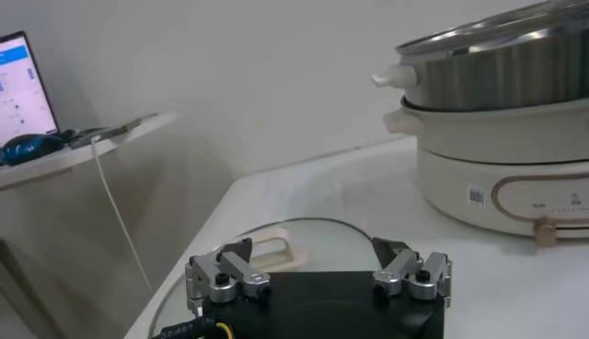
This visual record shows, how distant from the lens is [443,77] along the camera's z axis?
31.1 centimetres

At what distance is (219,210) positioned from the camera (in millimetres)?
636

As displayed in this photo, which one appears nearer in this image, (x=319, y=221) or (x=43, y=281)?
(x=319, y=221)

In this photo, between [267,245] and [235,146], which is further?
[235,146]

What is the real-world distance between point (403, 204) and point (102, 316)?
45.28 inches

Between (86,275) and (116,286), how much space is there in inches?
4.10

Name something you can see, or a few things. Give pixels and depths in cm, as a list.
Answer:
- small square sticker (476, 195): 33.2 cm
- laptop screen (23, 92): 68.5 cm

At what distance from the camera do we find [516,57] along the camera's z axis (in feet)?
0.83

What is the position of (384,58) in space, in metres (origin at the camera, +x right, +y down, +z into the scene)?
(0.194, -0.254, 0.675)

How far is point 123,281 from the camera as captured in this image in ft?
3.28

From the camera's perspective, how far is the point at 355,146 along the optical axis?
75.4 centimetres

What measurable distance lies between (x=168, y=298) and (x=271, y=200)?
0.27 meters

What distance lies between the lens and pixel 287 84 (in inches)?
28.06

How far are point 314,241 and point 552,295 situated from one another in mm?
259

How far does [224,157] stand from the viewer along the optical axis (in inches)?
31.28

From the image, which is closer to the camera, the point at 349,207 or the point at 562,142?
the point at 562,142

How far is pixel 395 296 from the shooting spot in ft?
0.50

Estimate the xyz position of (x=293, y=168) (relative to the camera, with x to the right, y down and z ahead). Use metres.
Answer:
(-0.011, -0.011, 0.753)
